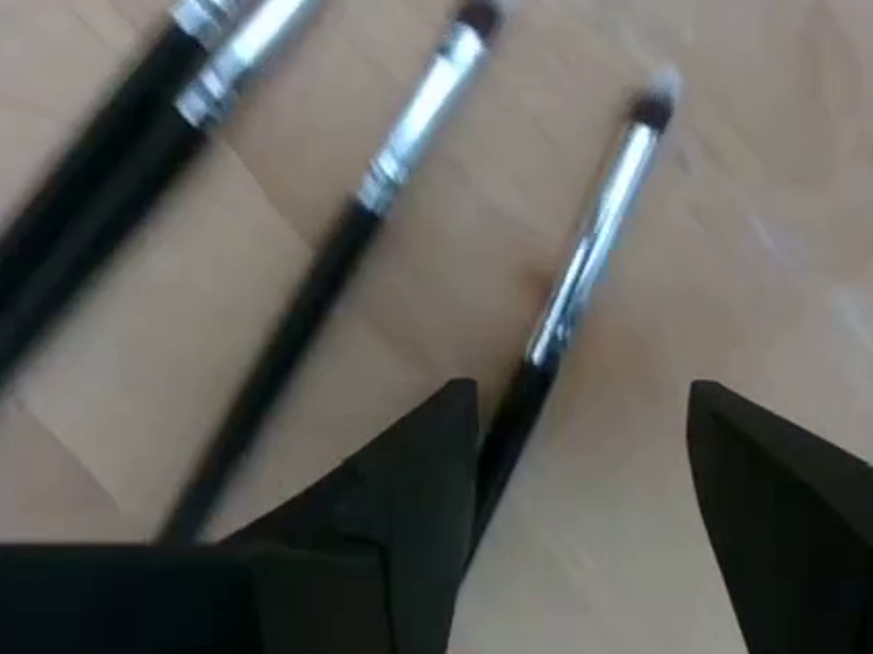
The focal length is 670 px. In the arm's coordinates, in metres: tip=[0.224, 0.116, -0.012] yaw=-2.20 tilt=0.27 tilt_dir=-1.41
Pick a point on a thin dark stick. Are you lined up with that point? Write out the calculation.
Thin dark stick: pixel (190, 31)
Where the gripper would land: (575, 408)
Offset right in the picture ≈ -0.055 m
Offset up in the picture ≈ 0.055 m
Picture right, in the arm's axes = (cos(yaw), sin(yaw)) = (cos(-2.20), sin(-2.20)) = (-0.589, -0.808)
Picture up, in the arm's axes = (-sin(yaw), cos(yaw)) = (0.808, -0.589)
Move = offset right * picture right + offset up * picture up = -0.055 * (-0.589, -0.808) + 0.055 * (0.808, -0.589) = (0.077, 0.012) m
New position = tip + move = (0.224, 0.116) + (0.077, 0.012) = (0.301, 0.128) m
Length of the move = sqrt(0.077^2 + 0.012^2) = 0.078 m
Lined up (within 0.02 m)? 0.078 >= 0.02, so no
